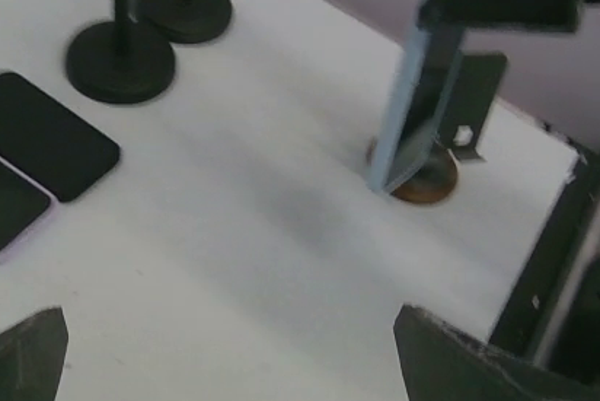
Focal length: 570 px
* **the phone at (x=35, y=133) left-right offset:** 17.5 cm to the left
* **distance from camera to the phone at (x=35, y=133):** 50.2 cm
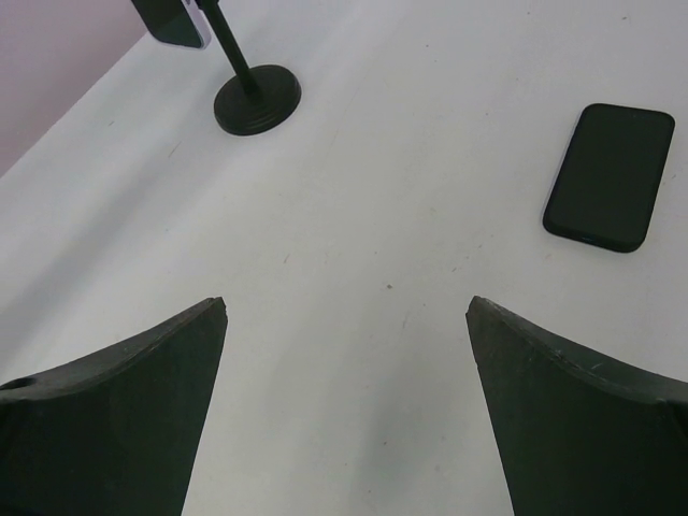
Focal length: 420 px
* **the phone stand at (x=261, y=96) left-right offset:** 10.5 cm to the left
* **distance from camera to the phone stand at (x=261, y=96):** 50.9 cm
